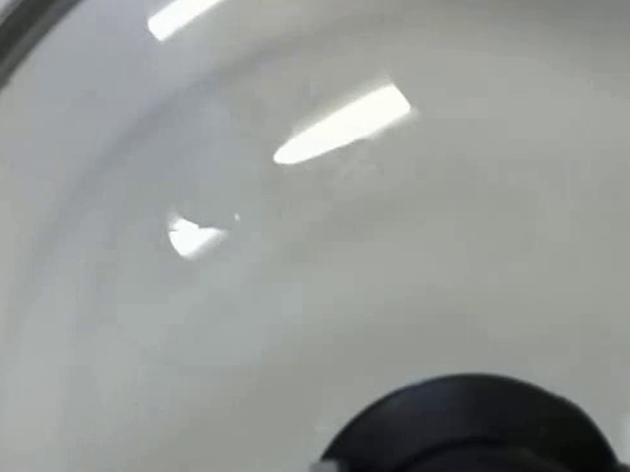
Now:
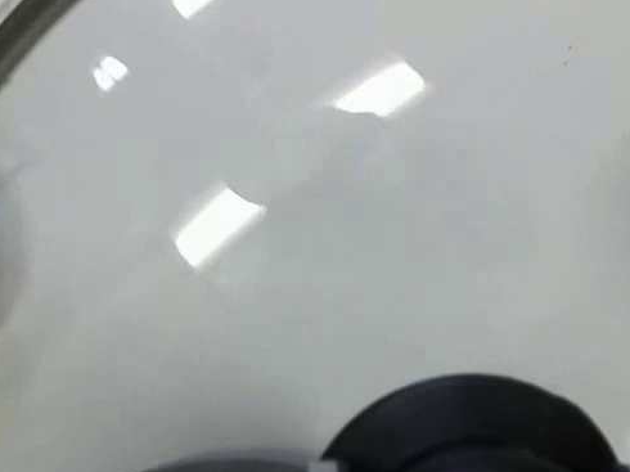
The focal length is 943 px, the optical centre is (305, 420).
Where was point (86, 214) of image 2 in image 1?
out of view
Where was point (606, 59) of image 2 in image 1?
hidden
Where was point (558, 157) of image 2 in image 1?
out of view
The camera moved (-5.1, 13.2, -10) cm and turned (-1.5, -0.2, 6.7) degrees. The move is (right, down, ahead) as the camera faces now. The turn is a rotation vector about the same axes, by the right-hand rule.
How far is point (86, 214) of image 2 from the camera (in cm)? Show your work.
Match in image 1: out of view, so can't triangulate
Estimated depth ≈ 39.0 cm
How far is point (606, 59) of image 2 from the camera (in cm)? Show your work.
Match in image 1: hidden, so can't triangulate
Estimated depth ≈ 39.1 cm
